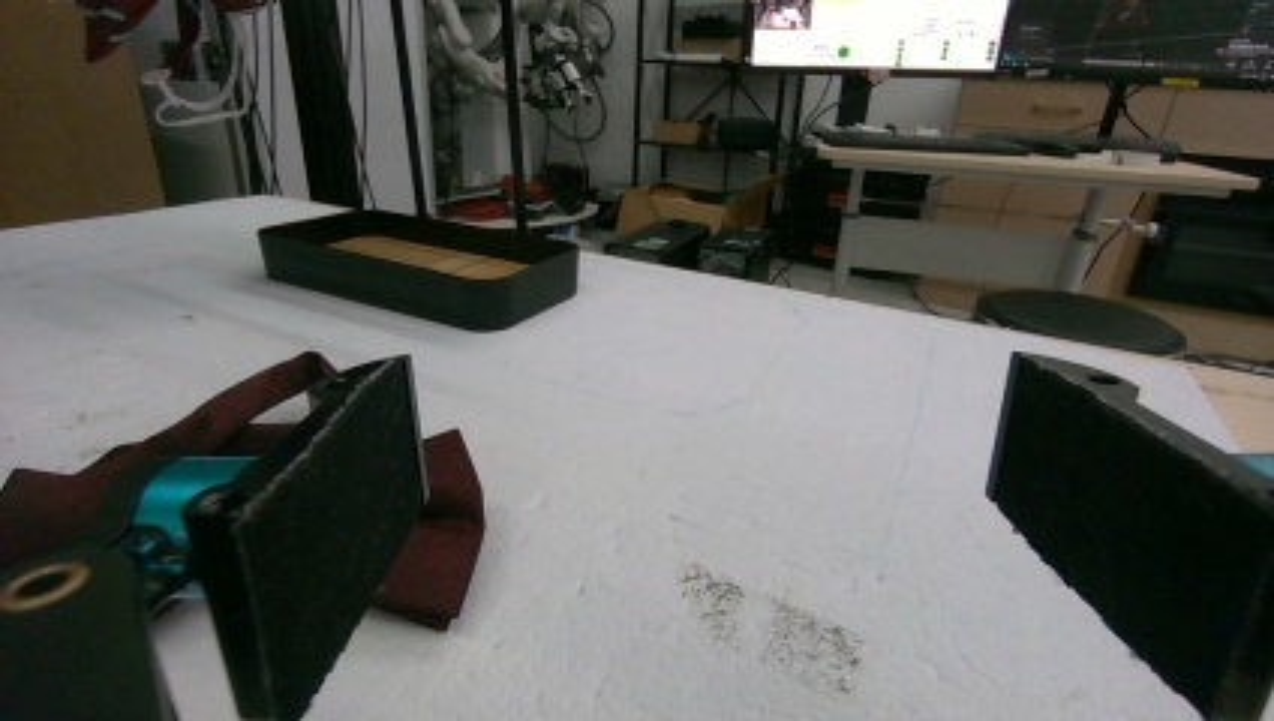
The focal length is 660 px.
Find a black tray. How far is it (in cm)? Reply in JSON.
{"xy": [476, 304], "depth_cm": 35.1}
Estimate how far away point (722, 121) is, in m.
3.02
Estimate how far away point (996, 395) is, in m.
0.31
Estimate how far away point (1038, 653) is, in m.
0.17
